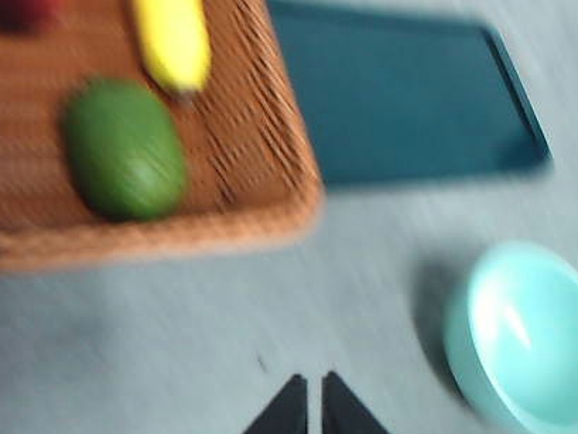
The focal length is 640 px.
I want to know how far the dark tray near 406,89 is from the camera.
512 mm

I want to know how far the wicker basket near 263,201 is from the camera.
364 mm

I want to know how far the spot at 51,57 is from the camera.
378 mm

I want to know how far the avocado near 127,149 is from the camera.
308 mm

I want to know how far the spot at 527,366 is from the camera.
434 mm

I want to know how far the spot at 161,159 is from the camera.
315 mm

